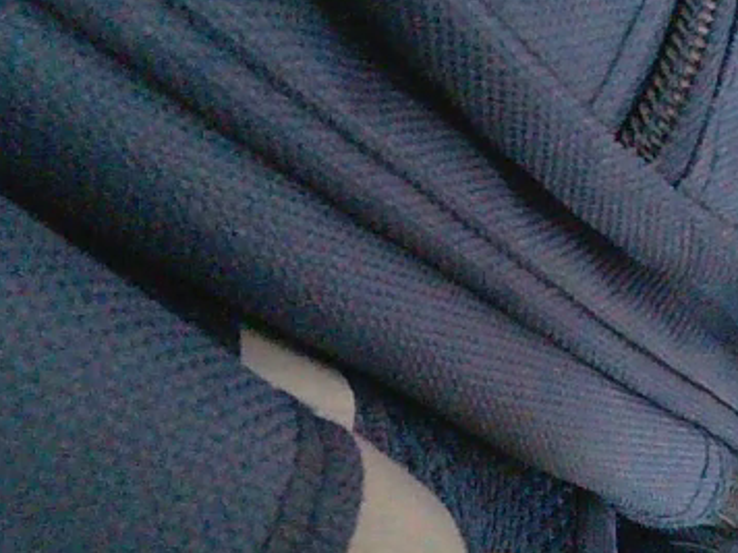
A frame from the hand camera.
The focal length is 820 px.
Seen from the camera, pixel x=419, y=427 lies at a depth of 3.5 inches.
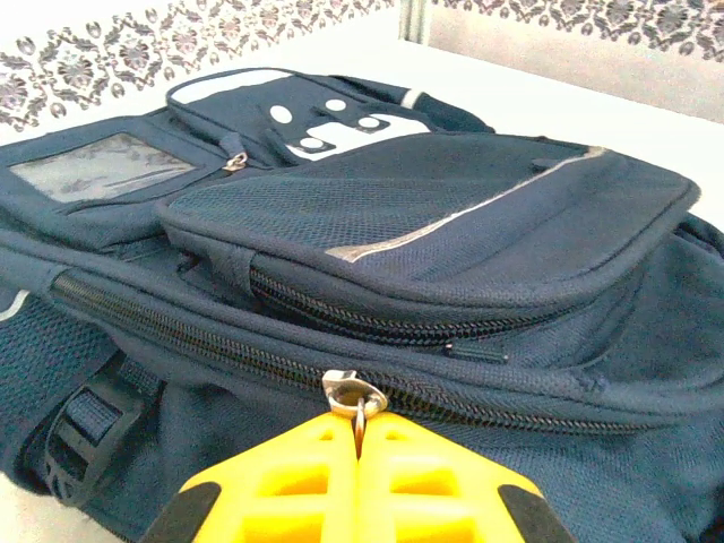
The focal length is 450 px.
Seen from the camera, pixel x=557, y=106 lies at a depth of 20.2 inches.
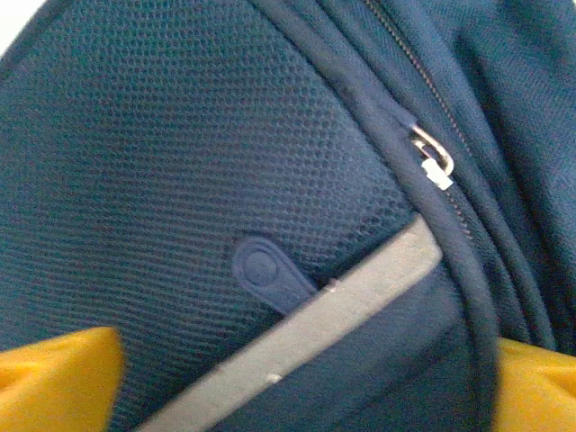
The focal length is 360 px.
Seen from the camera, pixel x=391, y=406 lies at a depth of 3.5 inches.
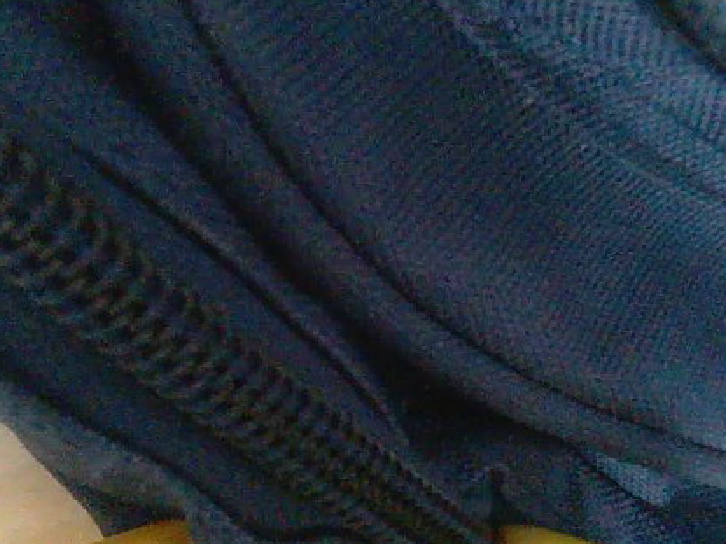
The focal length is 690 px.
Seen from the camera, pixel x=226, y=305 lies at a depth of 2.7 inches.
